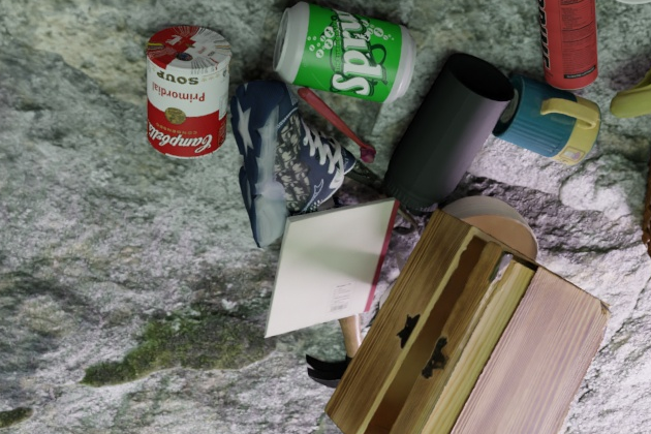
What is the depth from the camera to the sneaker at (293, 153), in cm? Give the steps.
Opposite edges: (236, 87), (336, 192)
Real span parallel to the image plane ≈ 16.5 cm
Apparent span = √((336 - 236)² + (192 - 87)²) = 145 px
Focal length ≈ 950 px
Depth = focal length × real span / apparent span = 950 × 16.5 / 145 = 108.1 cm
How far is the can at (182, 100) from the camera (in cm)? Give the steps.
Opposite edges: (187, 25), (187, 158)
Real span parallel to the image plane ≈ 14.3 cm
Apparent span = 158 - 25 = 133 px
Depth = focal length × real span / apparent span = 950 × 14.3 / 133 = 102.1 cm
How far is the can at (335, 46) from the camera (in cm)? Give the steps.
Opposite edges: (276, 37), (413, 70)
Real span parallel to the image plane ≈ 15.1 cm
Apparent span = √((413 - 276)² + (70 - 37)²) = 141 px
Depth = focal length × real span / apparent span = 950 × 15.1 / 141 = 101.7 cm
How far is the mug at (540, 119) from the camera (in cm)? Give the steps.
Opposite edges: (506, 107), (595, 141)
Real span parallel to the image plane ≈ 11.0 cm
Apparent span = √((595 - 506)² + (141 - 107)²) = 95 px
Depth = focal length × real span / apparent span = 950 × 11.0 / 95 = 110.0 cm
